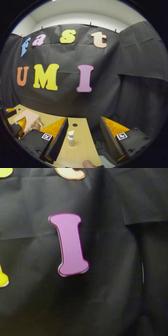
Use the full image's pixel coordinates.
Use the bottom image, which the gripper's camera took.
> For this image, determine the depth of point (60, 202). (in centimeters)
71.2 cm.
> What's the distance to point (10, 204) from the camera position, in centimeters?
60.4 cm.
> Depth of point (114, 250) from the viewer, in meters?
0.810 m.
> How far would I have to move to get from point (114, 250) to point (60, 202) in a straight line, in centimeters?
34.8 cm.
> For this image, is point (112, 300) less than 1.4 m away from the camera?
Yes.
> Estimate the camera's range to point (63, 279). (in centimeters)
64.3 cm.
